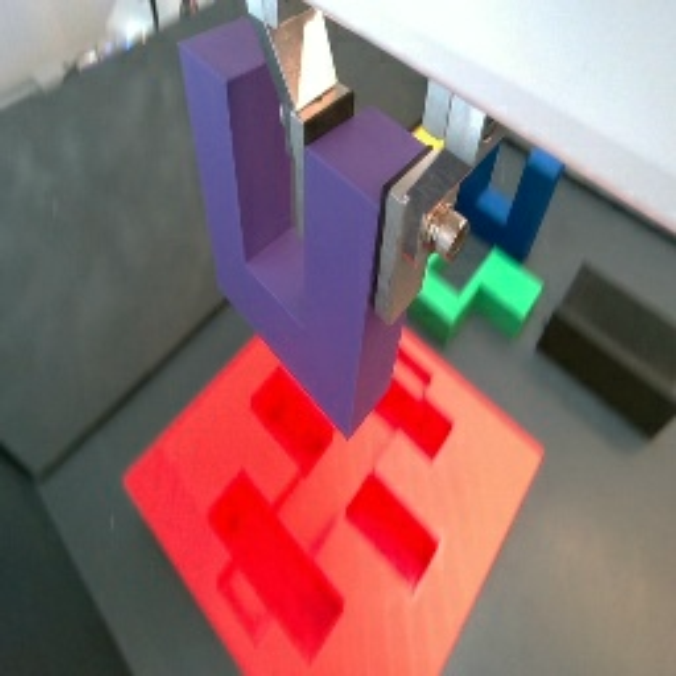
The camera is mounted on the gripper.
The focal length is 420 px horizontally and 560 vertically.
Can you tell how far the spot at pixel 371,540 is from the camera?
Answer: 334mm.
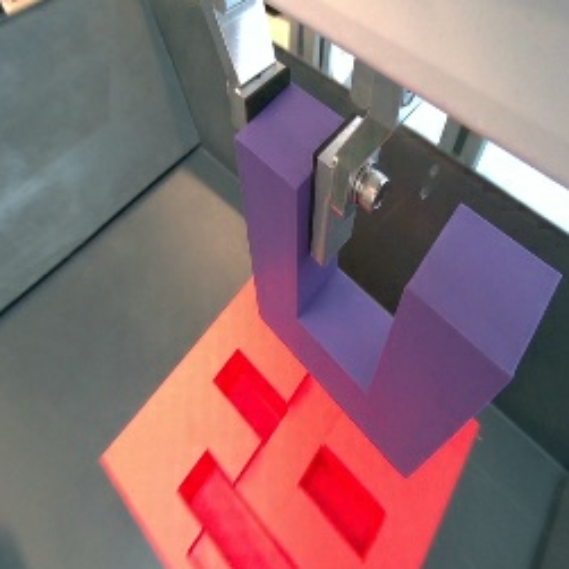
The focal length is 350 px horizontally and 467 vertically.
Can you tell how far the spot at pixel 39,440 is from the camera?
Answer: 347mm.
